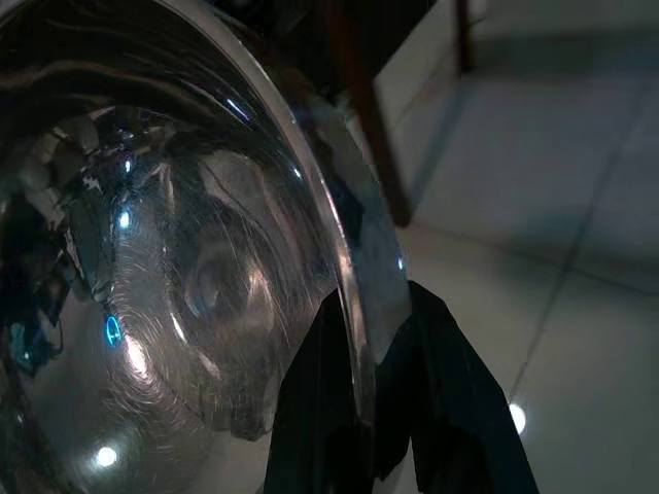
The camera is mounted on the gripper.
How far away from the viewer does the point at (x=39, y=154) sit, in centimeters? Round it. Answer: 14 centimeters
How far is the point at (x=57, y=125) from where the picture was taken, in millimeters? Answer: 132 millimeters
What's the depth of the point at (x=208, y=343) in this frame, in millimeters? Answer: 129 millimeters
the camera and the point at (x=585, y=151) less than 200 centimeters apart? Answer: yes
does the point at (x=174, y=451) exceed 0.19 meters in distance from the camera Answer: no
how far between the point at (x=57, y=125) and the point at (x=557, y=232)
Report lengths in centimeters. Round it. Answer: 87 centimeters
